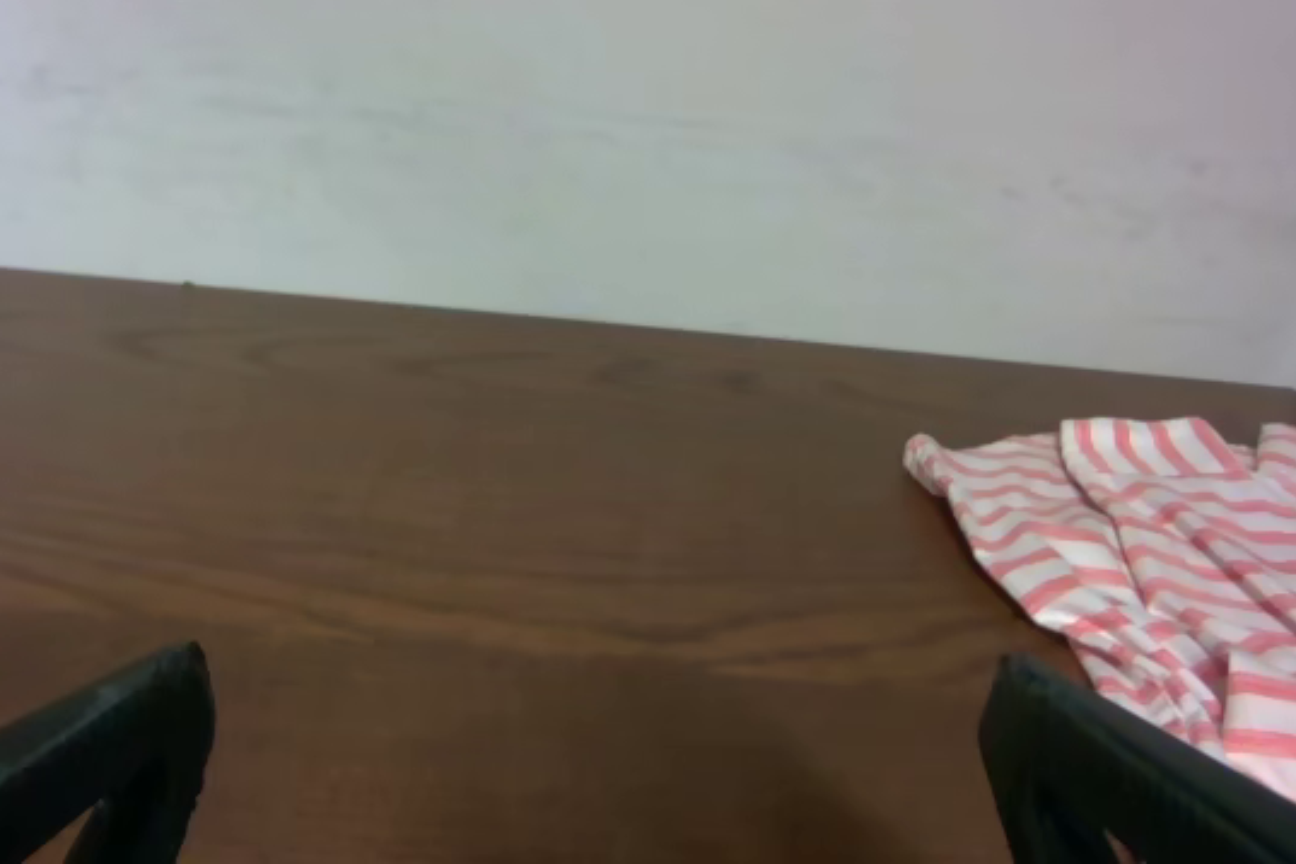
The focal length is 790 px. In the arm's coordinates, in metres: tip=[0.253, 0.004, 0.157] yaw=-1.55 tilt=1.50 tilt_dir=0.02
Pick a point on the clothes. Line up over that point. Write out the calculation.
Clothes: pixel (1186, 563)
Going straight down, the gripper lands: below the picture
Error right in the picture ≈ 0.292 m
Error up in the picture ≈ 0.239 m
Picture right, in the arm's axes = (cos(yaw), sin(yaw)) = (cos(-1.55), sin(-1.55)) = (0.021, -1.000)
Picture up, in the arm's axes = (-sin(yaw), cos(yaw)) = (1.000, 0.021)
Move = error right * picture right + error up * picture up = 0.292 * (0.021, -1.000) + 0.239 * (1.000, 0.021) = (0.245, -0.287) m
New position = tip + move = (0.253, 0.004) + (0.245, -0.287) = (0.498, -0.283) m
Length of the move = sqrt(0.245^2 + (-0.287)^2) = 0.377 m
Lined up before moving (within 0.02 m)? 0.377 >= 0.02, so no
